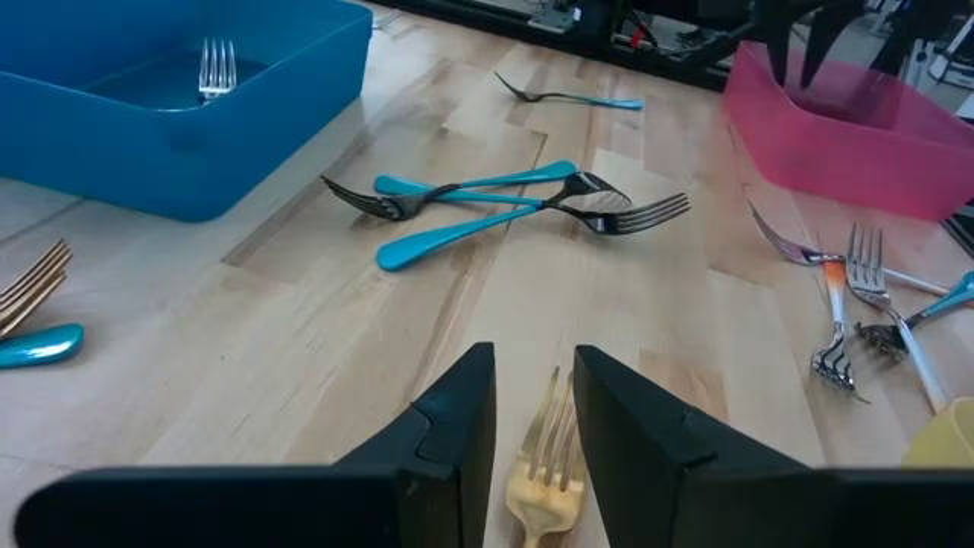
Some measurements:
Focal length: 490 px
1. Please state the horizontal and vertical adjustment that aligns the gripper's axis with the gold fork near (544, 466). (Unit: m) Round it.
0.01 meters right, 0.08 meters down
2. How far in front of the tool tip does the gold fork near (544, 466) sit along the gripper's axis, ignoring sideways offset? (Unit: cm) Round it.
6 centimeters
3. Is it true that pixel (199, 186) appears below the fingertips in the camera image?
no
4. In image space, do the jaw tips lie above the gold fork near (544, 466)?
yes
